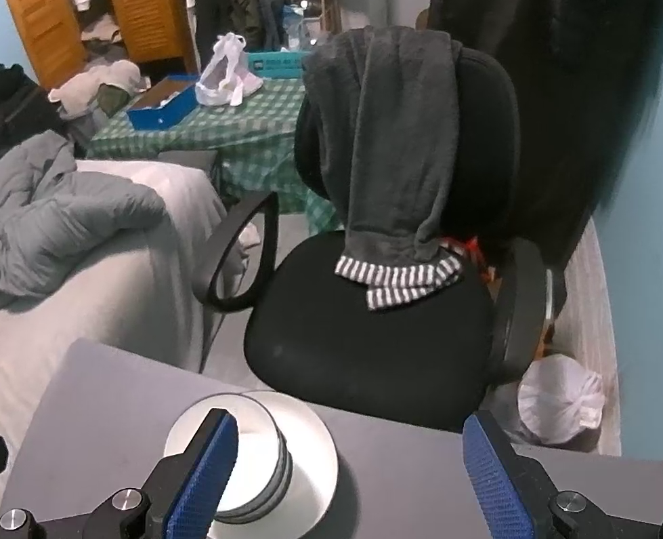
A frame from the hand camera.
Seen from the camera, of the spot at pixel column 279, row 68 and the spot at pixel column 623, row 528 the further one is the spot at pixel column 279, row 68.
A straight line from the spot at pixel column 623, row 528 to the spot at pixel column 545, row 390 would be 0.83 metres long.
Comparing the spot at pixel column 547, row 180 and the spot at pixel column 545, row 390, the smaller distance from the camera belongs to the spot at pixel column 545, row 390.
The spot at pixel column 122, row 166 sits 1.26 metres from the camera.
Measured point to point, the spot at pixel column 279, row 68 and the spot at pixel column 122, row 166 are 0.90 metres apart.
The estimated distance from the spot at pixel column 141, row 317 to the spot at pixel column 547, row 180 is 1.11 metres.
